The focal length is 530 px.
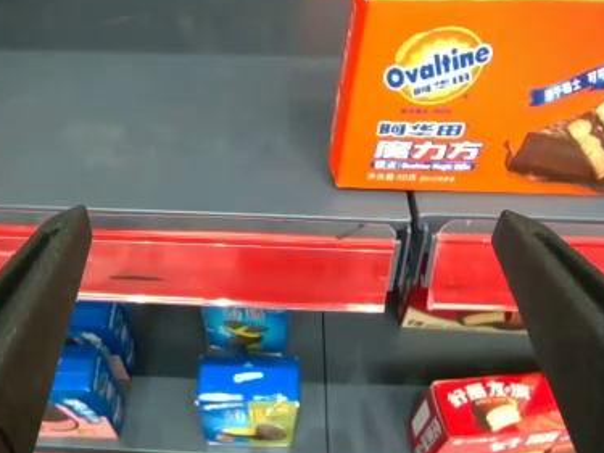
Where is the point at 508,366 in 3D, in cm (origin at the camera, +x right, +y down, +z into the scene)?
(22.5, 15.5, 59.3)

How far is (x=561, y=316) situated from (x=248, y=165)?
0.576ft

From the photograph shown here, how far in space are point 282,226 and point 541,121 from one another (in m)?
0.113

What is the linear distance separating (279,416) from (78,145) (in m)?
0.308

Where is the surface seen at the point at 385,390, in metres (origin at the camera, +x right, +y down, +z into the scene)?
(0.088, 0.177, 0.566)

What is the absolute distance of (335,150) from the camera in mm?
236

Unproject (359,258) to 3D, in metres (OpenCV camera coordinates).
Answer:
(0.025, 0.015, 0.237)

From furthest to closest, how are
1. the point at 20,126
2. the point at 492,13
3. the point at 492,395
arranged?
the point at 492,395, the point at 20,126, the point at 492,13

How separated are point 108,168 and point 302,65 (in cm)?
12.9

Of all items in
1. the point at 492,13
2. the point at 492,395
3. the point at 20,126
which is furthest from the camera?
the point at 492,395

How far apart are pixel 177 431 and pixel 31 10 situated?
397 millimetres

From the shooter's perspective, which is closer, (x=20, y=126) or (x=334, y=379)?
(x=20, y=126)

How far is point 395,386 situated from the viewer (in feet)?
1.872

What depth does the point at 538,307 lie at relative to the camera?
0.360 feet

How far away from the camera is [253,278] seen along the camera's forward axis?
0.787 ft

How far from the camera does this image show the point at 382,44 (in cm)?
19.0

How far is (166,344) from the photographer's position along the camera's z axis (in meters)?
0.577

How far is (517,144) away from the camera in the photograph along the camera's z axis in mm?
226

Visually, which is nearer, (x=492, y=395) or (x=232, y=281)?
(x=232, y=281)

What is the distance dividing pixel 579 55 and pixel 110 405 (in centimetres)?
45.1

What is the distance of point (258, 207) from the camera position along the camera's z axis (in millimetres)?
236

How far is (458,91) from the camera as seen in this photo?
206 mm
